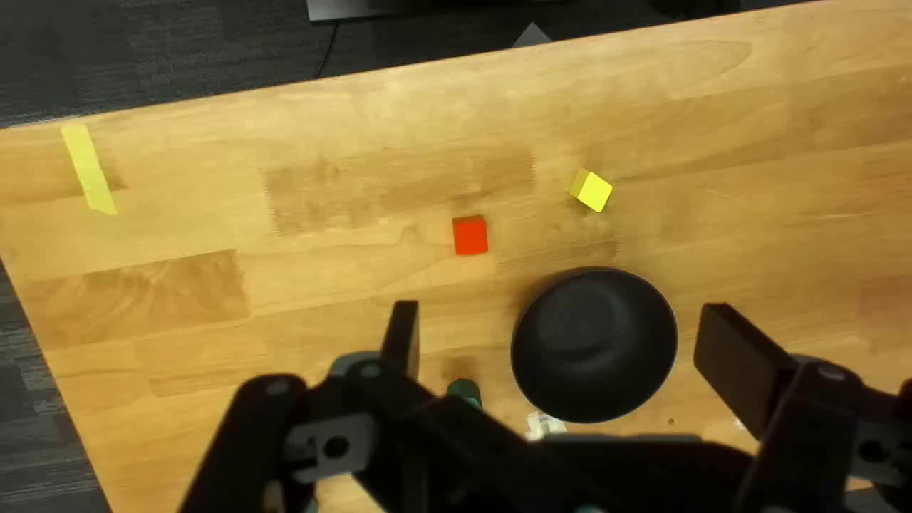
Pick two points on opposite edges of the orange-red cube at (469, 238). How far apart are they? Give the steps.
Real size ≈ 3.8 cm
Opposite edges: (468, 216), (471, 254)
Size in the image = √((471 - 468)² + (254 - 216)²) = 38 px
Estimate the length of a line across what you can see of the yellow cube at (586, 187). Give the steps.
Real size ≈ 4.0 cm
Opposite edges: (574, 179), (607, 200)
Size in the image = √((607 - 574)² + (200 - 179)²) = 39 px
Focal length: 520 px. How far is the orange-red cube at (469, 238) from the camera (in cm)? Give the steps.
Distance from the camera = focal length · real size / size in the image = 520 · 3.8 / 38 = 52.0 cm
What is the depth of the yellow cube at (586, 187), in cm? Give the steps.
Distance from the camera = focal length · real size / size in the image = 520 · 4.0 / 39 = 53.3 cm
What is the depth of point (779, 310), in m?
0.592
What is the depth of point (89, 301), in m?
0.552
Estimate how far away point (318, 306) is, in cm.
56.5
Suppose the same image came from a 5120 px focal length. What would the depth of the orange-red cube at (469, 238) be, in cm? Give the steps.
Distance from the camera = focal length · real size / size in the image = 5120 · 3.8 / 38 = 512.0 cm
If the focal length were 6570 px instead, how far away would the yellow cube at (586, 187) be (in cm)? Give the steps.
Distance from the camera = focal length · real size / size in the image = 6570 · 4.0 / 39 = 673.8 cm
